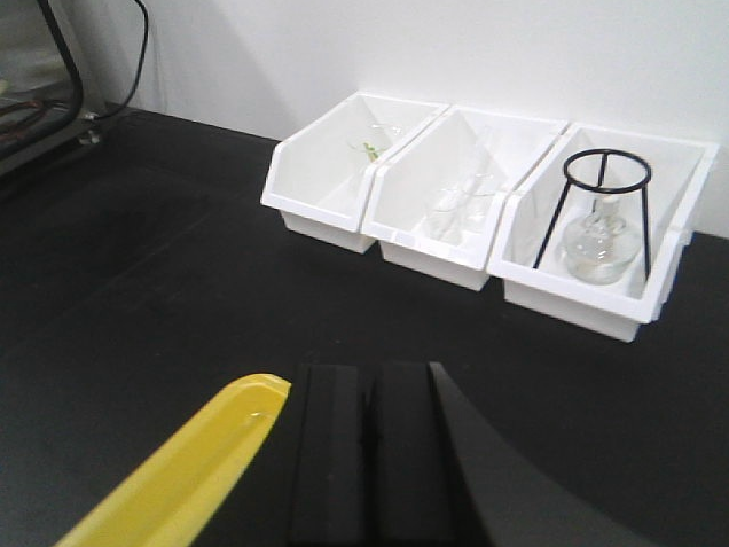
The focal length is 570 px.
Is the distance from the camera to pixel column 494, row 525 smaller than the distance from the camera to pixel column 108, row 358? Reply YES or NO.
YES
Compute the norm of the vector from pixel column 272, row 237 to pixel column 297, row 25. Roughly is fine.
~0.32 m
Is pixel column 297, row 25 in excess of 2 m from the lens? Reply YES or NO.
NO
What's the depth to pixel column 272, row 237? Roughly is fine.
~0.77 m
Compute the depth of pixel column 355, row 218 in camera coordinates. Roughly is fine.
~0.66 m
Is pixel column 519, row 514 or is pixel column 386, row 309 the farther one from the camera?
pixel column 386, row 309
